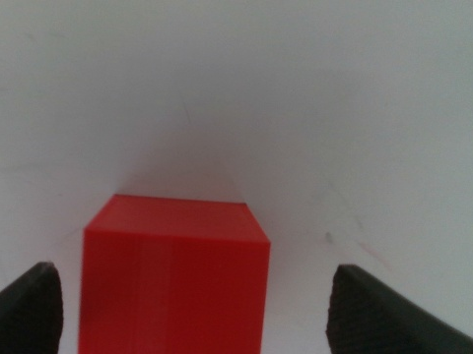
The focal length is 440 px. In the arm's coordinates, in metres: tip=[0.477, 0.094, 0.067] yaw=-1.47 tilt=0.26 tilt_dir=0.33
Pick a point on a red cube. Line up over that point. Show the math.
Red cube: at (173, 275)
Going straight down, the gripper lands at: (196, 295)
Offset right in the image ≈ -0.005 m
Offset up in the image ≈ 0.006 m
Image right, in the arm's axes = (cos(yaw), sin(yaw)) = (cos(-1.47), sin(-1.47)) = (0.101, -0.995)
Image up, in the arm's axes = (-sin(yaw), cos(yaw)) = (0.995, 0.101)
Move = offset right × image right + offset up × image up = -0.005 × (0.101, -0.995) + 0.006 × (0.995, 0.101) = (0.005, 0.006) m
Target = tip + move = (0.477, 0.094) + (0.005, 0.006) = (0.482, 0.100) m
Distance to move = √(0.005² + 0.006²) = 0.008 m
Lined up already (within 0.02 m)? 0.008 < 0.02, so yes
